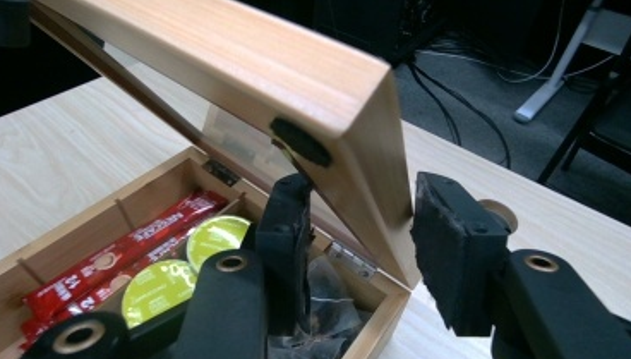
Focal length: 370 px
Operator: Verify: pixel 568,215 has smaller depth from the camera than pixel 354,315.
1. No
2. Yes
Robot: 1
Operator: Verify: pixel 624,188 has smaller depth from the camera than pixel 90,95.
1. Yes
2. No
Robot: 2
Operator: Verify: pixel 609,237 has smaller depth from the camera than pixel 369,308.
1. No
2. Yes
Robot: 1
Operator: Tell me the distance from the viewpoint to pixel 587,200.
1. 72.4 cm
2. 127.0 cm
Robot: 2
